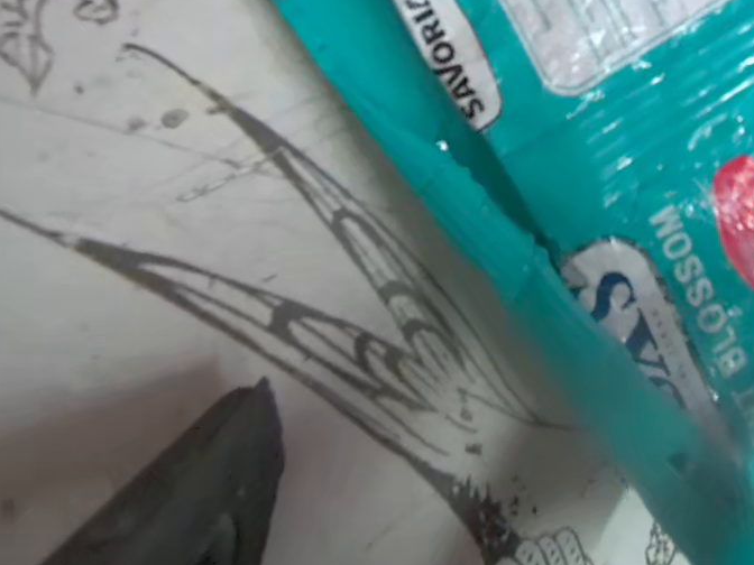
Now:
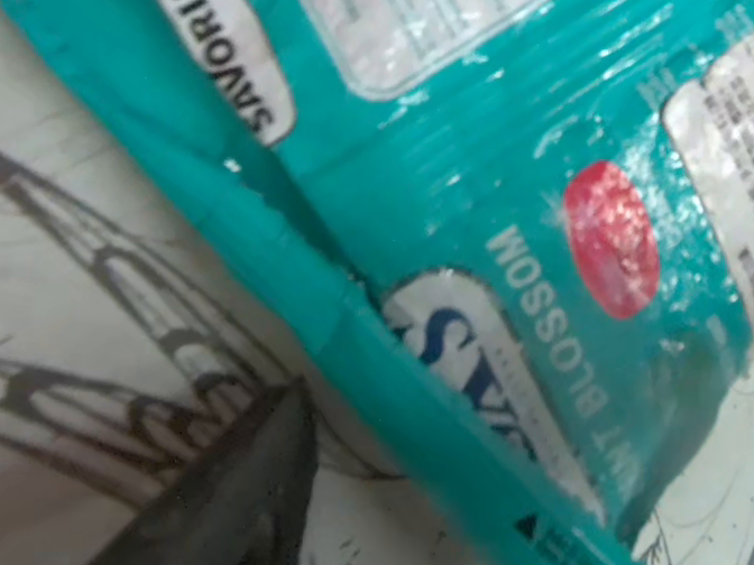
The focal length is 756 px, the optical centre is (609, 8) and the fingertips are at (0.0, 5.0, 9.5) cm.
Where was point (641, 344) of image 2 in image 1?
out of view
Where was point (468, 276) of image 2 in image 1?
[632, 246]
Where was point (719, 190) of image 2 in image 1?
out of view
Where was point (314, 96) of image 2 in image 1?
[517, 91]
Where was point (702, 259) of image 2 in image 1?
out of view
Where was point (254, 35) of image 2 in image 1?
[469, 40]
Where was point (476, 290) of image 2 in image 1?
[638, 259]
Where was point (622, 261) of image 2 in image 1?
out of view
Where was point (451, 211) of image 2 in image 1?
[622, 190]
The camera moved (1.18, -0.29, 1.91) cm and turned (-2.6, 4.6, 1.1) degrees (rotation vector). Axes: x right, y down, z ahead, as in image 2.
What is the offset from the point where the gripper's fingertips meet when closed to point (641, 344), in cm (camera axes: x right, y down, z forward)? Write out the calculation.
In image 1: out of view, so can't triangulate
Estimated depth ≈ 9.4 cm
Right of the camera ≈ 0.4 cm
Down from the camera ≈ 3.9 cm
From the fingertips = (right, down, depth) - fingertips = (0.4, 3.9, 9.4) - (0.0, 5.0, 9.5) = (0.4, -1.1, -0.1) cm
Would the fingertips close on that exact spot? maybe
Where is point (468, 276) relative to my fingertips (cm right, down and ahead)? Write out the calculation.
In image 1: (632, 246)
Lens distortion: small
Without the rotation = (632, 246) rotated by (2.6, -4.6, -1.1) degrees = (576, 209)
Disparity in x = 576 - 468 = 108 px
Pixels from centre = 576 - 609 = -33 px
Depth = (focal length × move right - pixels from centre × move ahead) / disparity = (756 × 1.18 - (-33) × 1.91) / 108 = (892.08 - (-63.03)) / 108 = 955.11 / 108 = 8.8 cm
Right of the camera ≈ -1.6 cm
Down from the camera ≈ 2.9 cm
From the fingertips = (right, down, depth) - fingertips = (-1.6, 2.9, 8.8) - (0.0, 5.0, 9.5) = (-1.6, -2.1, -0.7) cm
Would the fingertips close on that exact spot? no
